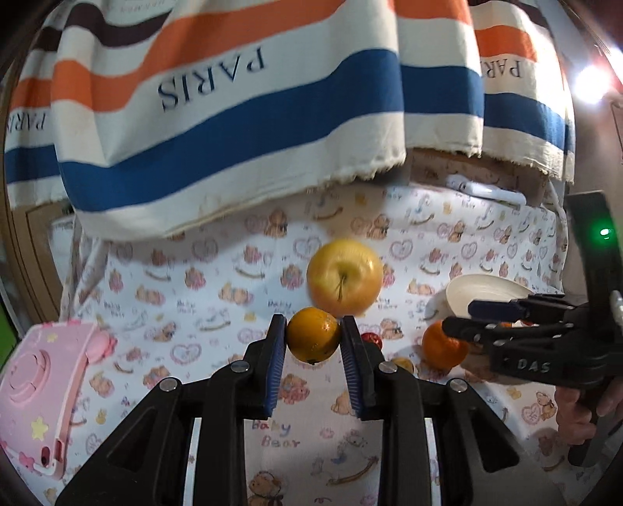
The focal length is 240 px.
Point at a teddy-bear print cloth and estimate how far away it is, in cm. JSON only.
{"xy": [185, 301], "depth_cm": 29.9}
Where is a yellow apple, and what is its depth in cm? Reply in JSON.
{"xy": [345, 271], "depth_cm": 25.5}
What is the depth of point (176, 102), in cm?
18.4
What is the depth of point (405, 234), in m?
0.312
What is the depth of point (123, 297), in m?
0.270
